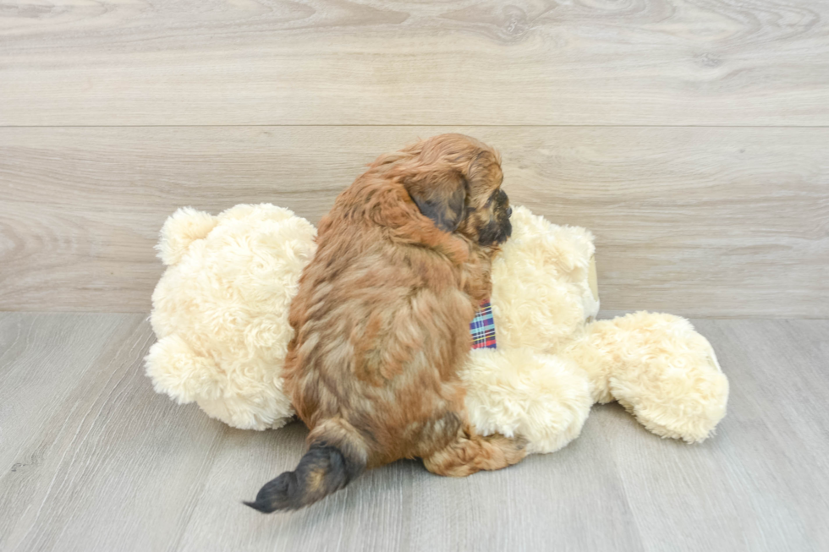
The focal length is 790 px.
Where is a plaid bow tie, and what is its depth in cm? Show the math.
Location: (483, 327)
Endpoints: (482, 347), (484, 301)
Size in pixels = √((484 − 482)² + (347 − 301)²) = 46 px
Physical size ≈ 3.6 cm
Depth = focal length × physical size ÷ size in pixels = 790 × 3.6 ÷ 46 = 61.8 cm
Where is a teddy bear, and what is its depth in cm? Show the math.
Location: (501, 373)
Endpoints: (154, 297), (725, 377)
Size in pixels = √((725 − 154)² + (377 − 297)²) = 577 px
Physical size ≈ 44.9 cm
Depth = focal length × physical size ÷ size in pixels = 790 × 44.9 ÷ 577 = 61.5 cm
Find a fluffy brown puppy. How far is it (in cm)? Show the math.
Location: (396, 322)
Endpoints: (332, 492), (447, 134)
Size in pixels = √((447 − 332)² + (492 − 134)²) = 376 px
Physical size ≈ 26.4 cm
Depth = focal length × physical size ÷ size in pixels = 790 × 26.4 ÷ 376 = 55.5 cm
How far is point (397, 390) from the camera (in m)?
0.547
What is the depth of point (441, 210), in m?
0.559
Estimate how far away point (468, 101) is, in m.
0.692
